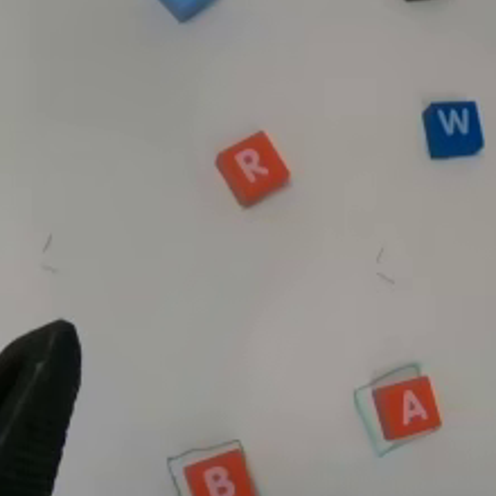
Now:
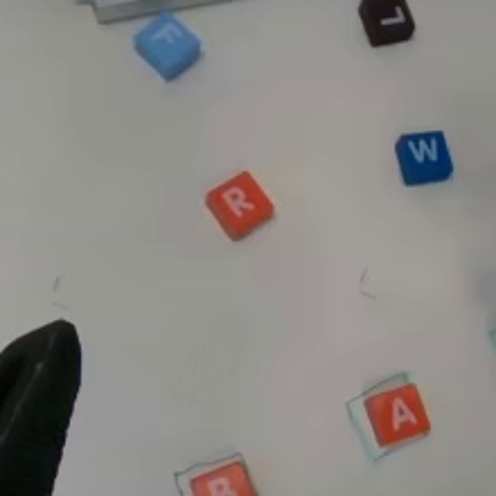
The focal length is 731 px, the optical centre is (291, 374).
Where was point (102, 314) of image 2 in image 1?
[95, 283]
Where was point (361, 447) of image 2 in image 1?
[367, 439]
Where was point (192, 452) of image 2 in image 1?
[187, 435]
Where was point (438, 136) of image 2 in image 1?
[470, 106]
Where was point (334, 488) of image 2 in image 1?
[337, 481]
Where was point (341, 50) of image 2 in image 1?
[372, 2]
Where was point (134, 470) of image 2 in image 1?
[125, 452]
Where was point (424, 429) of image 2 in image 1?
[435, 424]
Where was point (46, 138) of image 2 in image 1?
[42, 78]
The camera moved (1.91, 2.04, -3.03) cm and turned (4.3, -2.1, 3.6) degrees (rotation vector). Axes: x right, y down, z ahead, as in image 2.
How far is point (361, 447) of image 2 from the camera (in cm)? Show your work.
Match in image 1: (367, 439)
Lens distortion: small
Without the rotation = (367, 439) rotated by (-4.3, 2.1, -3.6) degrees = (401, 489)
Parallax in y = 489 − 447 = 42 px
Pixels from centre = 489 − 374 = 115 px
Depth = (focal length × move down − pixels from centre × move ahead) ÷ parallax = (731 × 2.04 − 115 × (-3.03)) ÷ 42 = (1491.24 − (-348.45)) ÷ 42 = 1839.69 ÷ 42 = 43.8 cm
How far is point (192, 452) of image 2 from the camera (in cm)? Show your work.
Match in image 1: (187, 435)
Lens distortion: small
Without the rotation = (187, 435) rotated by (-4.3, 2.1, -3.6) degrees = (219, 496)
Parallax in y = 496 − 452 = 44 px
Pixels from centre = 496 − 374 = 122 px
Depth = (focal length × move down − pixels from centre × move ahead) ÷ parallax = (731 × 2.04 − 122 × (-3.03)) ÷ 44 = (1491.24 − (-369.66)) ÷ 44 = 1860.9 ÷ 44 = 42.3 cm
